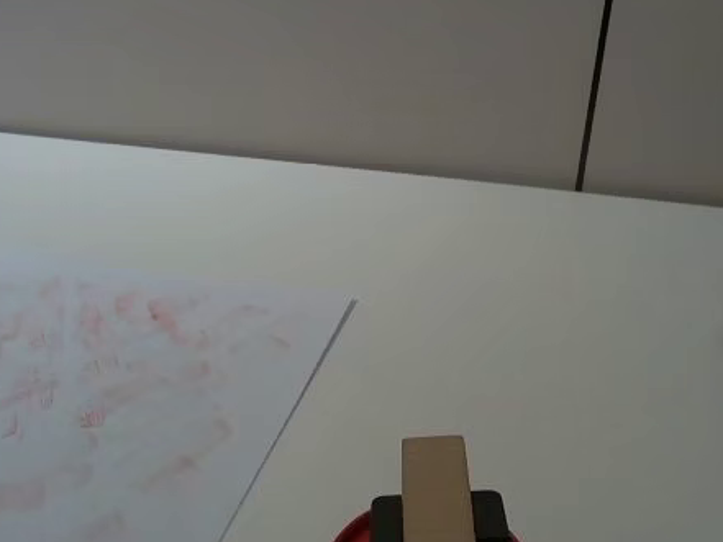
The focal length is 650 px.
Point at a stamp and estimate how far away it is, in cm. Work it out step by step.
Pixel: (436, 513)
Endpoints: (402, 538), (474, 536)
Span in pixels = √((474 − 402)² + (538 − 536)²) = 72 px
Real span ≈ 1.7 cm
Distance from the camera = focal length × real span ÷ span in pixels = 650 × 1.7 ÷ 72 = 15.3 cm
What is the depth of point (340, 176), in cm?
43.5
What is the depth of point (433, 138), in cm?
43.2
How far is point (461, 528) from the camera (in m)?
0.152
